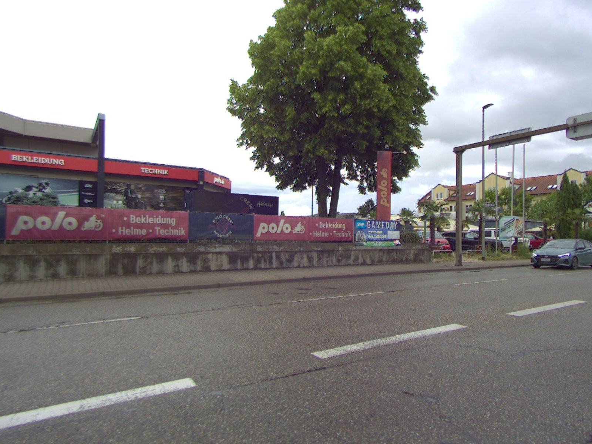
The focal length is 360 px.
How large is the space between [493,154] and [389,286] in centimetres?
1817

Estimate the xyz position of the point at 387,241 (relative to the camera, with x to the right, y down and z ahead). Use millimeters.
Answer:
(4431, 907, 17691)

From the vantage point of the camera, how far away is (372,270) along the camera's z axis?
13950 millimetres

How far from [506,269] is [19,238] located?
17.6 m

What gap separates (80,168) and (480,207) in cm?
2591

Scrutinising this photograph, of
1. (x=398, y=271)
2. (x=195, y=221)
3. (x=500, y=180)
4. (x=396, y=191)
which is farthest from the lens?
(x=500, y=180)

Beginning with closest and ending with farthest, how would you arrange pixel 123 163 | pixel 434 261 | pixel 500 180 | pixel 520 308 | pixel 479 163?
pixel 520 308
pixel 434 261
pixel 479 163
pixel 123 163
pixel 500 180

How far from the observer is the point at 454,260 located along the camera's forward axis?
17857mm

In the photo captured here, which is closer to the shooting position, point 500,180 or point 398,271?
point 398,271

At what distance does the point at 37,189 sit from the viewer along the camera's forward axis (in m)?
23.8

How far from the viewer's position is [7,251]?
972 cm

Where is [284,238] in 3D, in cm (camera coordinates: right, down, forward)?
(-48, 67, 1532)

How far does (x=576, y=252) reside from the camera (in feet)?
58.9

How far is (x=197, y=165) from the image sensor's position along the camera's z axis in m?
29.2

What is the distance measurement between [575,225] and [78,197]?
39.8 m

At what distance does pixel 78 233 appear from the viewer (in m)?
10.7

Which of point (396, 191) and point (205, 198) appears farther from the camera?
point (396, 191)

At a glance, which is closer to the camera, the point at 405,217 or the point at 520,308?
the point at 520,308

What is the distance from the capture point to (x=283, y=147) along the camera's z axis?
20047 millimetres

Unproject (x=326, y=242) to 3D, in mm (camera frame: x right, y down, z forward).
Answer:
(1295, 858, 15683)

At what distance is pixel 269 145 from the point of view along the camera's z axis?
19.6m

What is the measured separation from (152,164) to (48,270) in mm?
18345

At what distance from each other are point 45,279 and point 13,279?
28.0 inches
